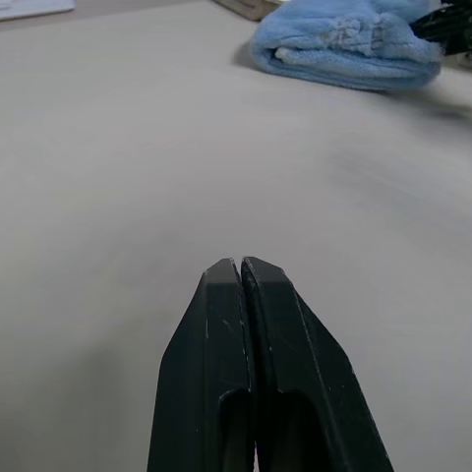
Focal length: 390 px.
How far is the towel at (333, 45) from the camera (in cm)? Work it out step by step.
Actual span ≈ 15.1 cm
Endpoints: (251, 45), (439, 45)
Span in the image = 439 − 251 = 188 px
Depth = focal length × actual span ÷ span in the image = 390 × 15.1 ÷ 188 = 31.3 cm
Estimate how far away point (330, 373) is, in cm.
6.1
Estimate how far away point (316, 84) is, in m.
0.339
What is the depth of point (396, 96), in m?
0.328
